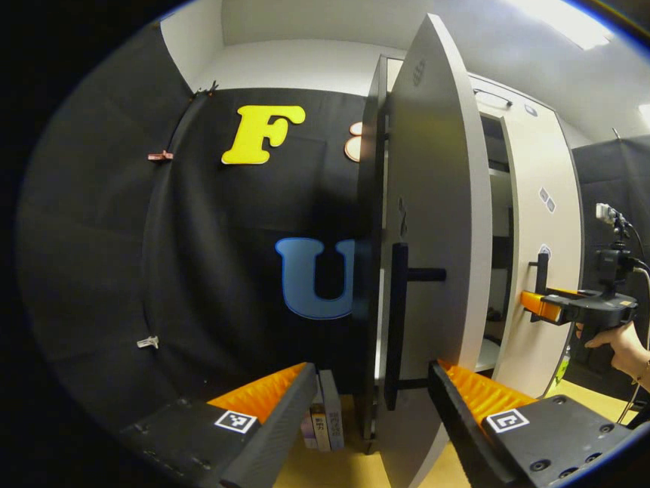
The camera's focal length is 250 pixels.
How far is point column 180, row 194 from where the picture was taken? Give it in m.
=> 0.731 metres.
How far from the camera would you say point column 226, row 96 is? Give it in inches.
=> 30.8 inches.
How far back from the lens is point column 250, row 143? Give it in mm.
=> That's 787 millimetres.
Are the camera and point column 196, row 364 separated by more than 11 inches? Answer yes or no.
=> Yes
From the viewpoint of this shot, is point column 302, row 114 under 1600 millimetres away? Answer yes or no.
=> Yes
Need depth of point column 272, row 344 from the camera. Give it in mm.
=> Estimated at 758 millimetres.
